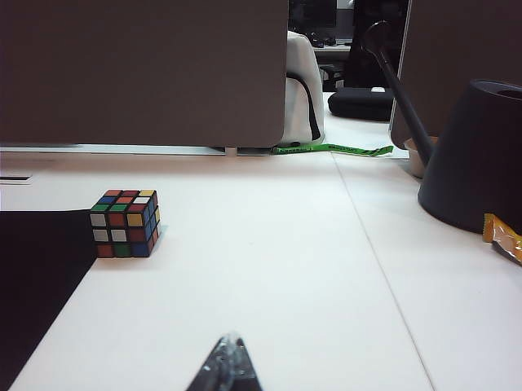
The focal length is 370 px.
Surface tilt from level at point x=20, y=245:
1°
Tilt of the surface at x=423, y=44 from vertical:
0°
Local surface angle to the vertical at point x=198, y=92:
2°
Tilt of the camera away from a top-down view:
64°
